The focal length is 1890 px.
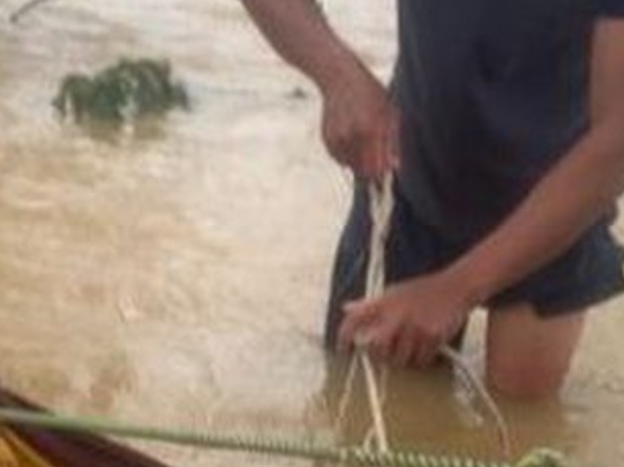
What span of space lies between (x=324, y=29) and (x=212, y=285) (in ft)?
4.84

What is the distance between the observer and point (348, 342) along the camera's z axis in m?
3.30

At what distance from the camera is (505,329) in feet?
13.9

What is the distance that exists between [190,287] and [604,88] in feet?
6.22

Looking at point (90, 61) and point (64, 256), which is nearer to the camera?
point (64, 256)

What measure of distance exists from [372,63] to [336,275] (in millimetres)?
5265

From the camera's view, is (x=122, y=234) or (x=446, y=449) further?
(x=122, y=234)

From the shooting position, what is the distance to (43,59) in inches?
348

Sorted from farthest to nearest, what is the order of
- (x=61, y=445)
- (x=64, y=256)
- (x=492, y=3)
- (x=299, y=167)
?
(x=299, y=167) → (x=64, y=256) → (x=492, y=3) → (x=61, y=445)

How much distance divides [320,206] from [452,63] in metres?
2.28

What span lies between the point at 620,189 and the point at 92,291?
1.87 meters

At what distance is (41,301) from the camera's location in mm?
4782

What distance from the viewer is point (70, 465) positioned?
3096 millimetres

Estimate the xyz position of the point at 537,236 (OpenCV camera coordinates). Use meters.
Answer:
(0.39, 0.01, 3.33)

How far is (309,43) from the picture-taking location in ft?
12.1

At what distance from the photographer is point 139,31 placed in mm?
10022

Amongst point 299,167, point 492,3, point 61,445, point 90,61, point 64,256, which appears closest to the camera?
point 61,445

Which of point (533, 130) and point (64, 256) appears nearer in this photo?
point (533, 130)

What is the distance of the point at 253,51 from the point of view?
9.54 m

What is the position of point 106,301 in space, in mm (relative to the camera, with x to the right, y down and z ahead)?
(-523, 173, 4807)

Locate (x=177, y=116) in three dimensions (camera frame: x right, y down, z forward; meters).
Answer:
(-0.53, -0.46, 7.51)

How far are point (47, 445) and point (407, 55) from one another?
1.35 m

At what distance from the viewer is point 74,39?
9.55 metres
